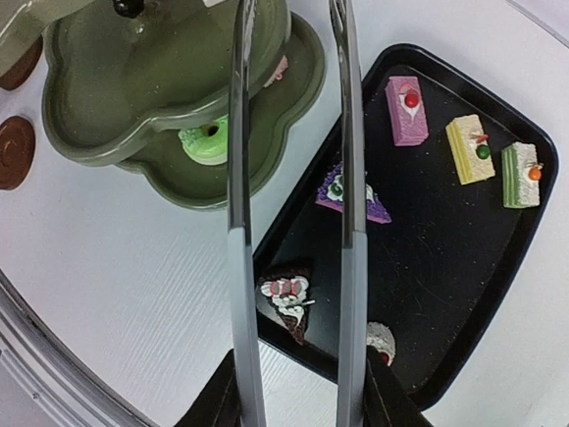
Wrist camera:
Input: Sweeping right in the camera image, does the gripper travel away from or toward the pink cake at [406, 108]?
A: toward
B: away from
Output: A
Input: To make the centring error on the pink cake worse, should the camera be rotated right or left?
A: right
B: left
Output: B
